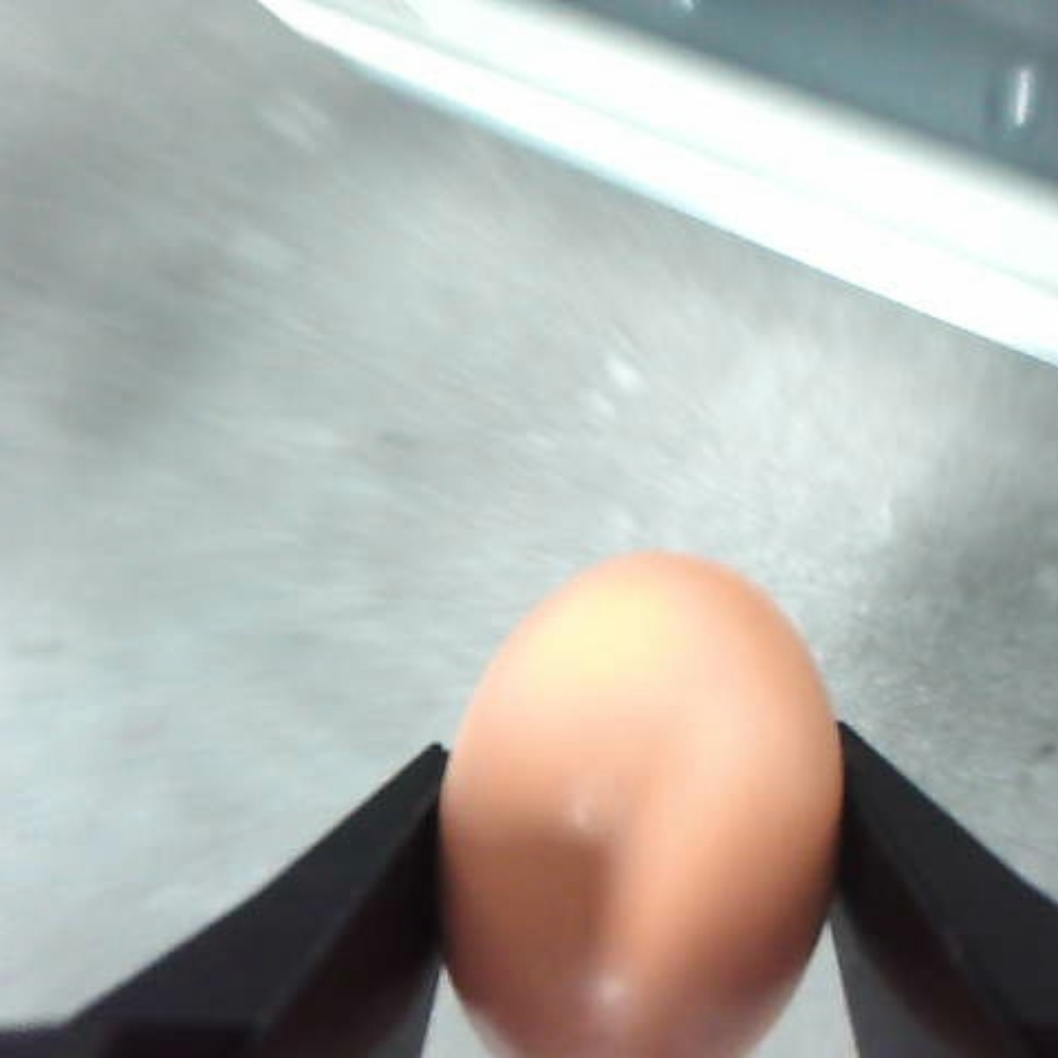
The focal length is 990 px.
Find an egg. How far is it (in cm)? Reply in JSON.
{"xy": [642, 794], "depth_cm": 8.7}
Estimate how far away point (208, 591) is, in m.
0.290
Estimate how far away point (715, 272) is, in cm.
28.9
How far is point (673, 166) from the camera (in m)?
0.265
